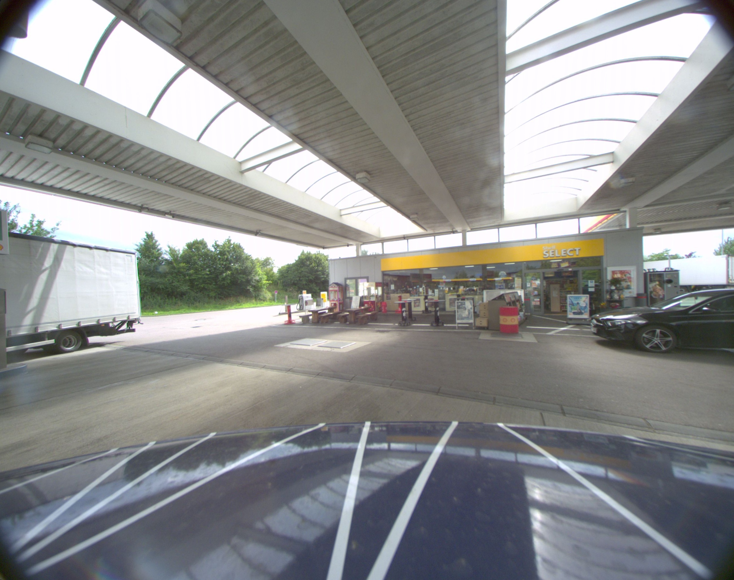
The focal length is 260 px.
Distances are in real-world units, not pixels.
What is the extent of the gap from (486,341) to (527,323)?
469cm

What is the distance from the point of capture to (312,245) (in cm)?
1879

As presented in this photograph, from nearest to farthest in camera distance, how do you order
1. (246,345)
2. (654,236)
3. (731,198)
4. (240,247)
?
(246,345) < (731,198) < (654,236) < (240,247)

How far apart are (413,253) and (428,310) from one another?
3.71 meters

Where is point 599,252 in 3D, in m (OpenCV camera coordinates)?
(10.83, -1.88, 12.07)

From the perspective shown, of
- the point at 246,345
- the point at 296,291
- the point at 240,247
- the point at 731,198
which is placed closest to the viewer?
the point at 246,345

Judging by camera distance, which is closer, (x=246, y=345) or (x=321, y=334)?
(x=246, y=345)

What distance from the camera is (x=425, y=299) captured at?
15153mm

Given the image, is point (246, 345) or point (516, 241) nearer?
point (246, 345)

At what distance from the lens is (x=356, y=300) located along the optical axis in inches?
691

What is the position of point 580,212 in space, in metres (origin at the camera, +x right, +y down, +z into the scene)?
(9.77, -3.69, 11.87)

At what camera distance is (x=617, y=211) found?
11975 mm

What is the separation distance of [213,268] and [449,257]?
26660mm

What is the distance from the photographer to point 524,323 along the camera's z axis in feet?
35.5

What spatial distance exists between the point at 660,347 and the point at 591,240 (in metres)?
8.41

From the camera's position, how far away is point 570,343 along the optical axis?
7803 millimetres

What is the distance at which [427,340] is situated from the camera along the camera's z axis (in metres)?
8.82

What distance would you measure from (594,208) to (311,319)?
15.7 m

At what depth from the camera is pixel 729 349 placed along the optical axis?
17.7 ft

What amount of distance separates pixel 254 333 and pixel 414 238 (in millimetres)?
10991

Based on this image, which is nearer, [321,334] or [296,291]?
[321,334]

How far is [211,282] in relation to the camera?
98.1 ft

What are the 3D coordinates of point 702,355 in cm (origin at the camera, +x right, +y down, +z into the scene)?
(781, 147, 602)
